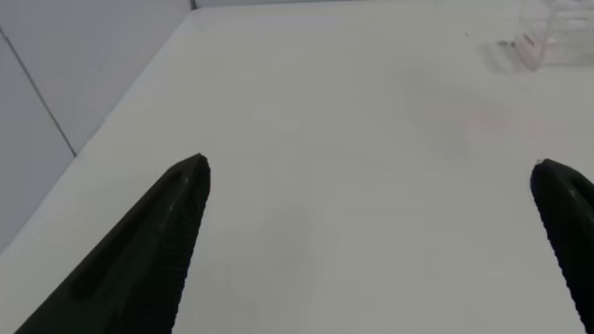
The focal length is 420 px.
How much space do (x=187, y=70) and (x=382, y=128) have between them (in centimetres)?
26.5

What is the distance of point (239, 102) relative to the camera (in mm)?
464

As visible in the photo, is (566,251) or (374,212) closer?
(566,251)

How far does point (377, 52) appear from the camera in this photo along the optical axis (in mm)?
528

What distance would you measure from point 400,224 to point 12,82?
312mm

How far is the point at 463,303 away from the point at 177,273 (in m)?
0.214

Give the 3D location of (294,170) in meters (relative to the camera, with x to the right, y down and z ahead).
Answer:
(-0.001, 0.004, 0.367)

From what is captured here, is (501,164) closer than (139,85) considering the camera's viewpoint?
Yes

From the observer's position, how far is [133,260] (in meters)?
0.081

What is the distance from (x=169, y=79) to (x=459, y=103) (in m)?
0.334

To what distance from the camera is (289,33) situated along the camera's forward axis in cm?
59.8

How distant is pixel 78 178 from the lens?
1.269ft

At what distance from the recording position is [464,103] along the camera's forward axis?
0.424 meters

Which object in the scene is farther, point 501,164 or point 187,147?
point 187,147

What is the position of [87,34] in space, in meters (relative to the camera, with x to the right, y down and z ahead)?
(-0.203, -0.129, 0.431)

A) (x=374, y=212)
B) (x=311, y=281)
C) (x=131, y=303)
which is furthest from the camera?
(x=374, y=212)

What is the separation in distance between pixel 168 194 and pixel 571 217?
93 millimetres

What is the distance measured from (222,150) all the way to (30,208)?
6.32 inches

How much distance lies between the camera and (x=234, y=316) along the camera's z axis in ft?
0.867

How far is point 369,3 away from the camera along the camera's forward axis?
2.158ft

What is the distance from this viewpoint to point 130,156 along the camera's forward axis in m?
0.407

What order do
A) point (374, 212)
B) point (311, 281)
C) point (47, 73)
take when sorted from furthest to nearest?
point (47, 73) → point (374, 212) → point (311, 281)

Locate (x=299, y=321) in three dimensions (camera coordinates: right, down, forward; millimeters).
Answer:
(2, 95, 256)
